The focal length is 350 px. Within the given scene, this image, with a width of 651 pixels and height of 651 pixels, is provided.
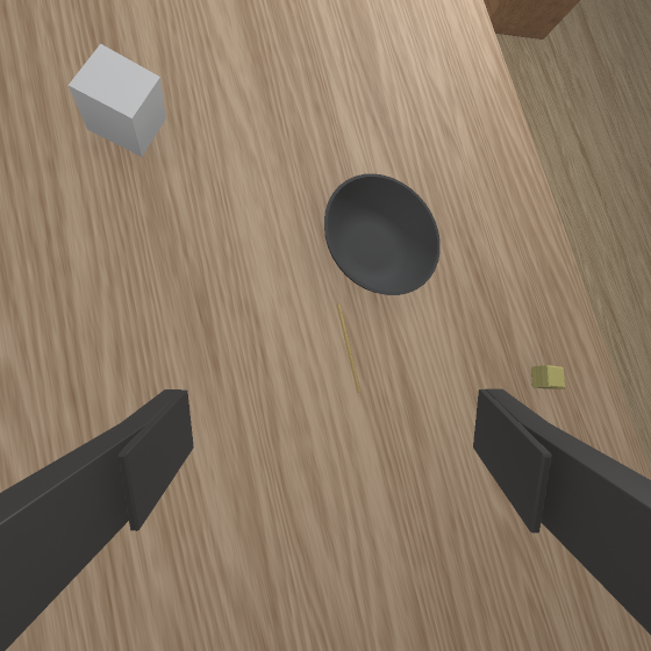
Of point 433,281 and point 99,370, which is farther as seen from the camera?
point 433,281

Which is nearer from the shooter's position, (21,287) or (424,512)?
(21,287)

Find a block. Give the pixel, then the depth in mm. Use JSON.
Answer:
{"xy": [548, 377], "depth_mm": 363}

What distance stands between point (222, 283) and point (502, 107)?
43.0 centimetres

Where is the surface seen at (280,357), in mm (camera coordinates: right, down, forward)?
(-38, 27, 299)

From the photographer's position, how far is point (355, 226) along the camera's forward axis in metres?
0.34

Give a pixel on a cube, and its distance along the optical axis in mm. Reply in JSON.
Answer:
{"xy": [119, 100], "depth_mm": 253}

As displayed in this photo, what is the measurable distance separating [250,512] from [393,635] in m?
0.16

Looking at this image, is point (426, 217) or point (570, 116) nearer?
point (426, 217)

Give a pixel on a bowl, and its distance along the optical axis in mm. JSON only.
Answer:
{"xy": [381, 234], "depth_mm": 351}

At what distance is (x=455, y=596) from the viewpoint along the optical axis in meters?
0.31

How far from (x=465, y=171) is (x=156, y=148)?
1.076ft

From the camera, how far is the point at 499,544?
331mm

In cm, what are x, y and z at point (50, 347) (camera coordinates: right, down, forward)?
(-19.3, 1.5, 24.7)

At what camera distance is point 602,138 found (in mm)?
2044

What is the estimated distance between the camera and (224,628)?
0.25 meters

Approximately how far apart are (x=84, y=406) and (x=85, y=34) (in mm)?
309

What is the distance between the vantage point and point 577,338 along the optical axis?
1.369 ft

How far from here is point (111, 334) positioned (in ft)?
0.86

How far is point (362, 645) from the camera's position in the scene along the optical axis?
0.28 metres
